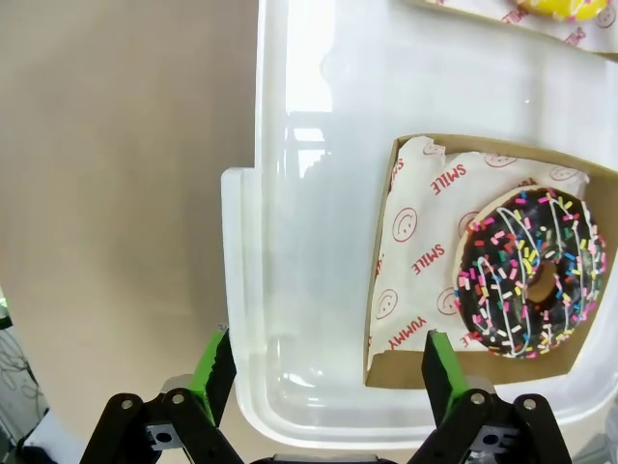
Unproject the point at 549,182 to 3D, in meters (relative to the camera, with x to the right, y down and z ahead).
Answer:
(0.136, -0.032, 0.163)

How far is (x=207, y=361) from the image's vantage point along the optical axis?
11.6 cm

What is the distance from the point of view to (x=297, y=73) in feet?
0.510

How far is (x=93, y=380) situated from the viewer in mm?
248

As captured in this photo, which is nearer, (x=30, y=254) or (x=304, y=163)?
(x=304, y=163)

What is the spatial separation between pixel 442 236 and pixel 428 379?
8.4 centimetres

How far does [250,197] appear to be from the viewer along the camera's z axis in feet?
0.530

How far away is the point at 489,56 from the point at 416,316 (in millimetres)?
152

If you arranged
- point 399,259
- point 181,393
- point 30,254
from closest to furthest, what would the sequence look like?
point 181,393 → point 399,259 → point 30,254

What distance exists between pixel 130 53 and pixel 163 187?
83mm

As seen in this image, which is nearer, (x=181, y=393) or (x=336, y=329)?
(x=181, y=393)

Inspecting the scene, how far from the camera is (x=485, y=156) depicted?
0.532 feet

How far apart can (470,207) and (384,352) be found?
3.93 inches

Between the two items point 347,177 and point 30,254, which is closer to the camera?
point 347,177

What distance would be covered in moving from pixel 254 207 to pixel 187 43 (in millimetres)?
100

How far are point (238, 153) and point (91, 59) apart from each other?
11.7 centimetres

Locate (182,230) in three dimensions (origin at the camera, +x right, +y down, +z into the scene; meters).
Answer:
(-0.074, -0.005, 0.196)

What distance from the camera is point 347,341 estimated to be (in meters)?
0.204

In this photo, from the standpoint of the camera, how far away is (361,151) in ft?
0.552

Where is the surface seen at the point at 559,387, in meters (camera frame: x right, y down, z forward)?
(0.201, 0.118, 0.211)

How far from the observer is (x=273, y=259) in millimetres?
183

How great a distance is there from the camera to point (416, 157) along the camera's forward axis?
16.2 centimetres

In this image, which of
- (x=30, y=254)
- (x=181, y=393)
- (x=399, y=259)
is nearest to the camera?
(x=181, y=393)
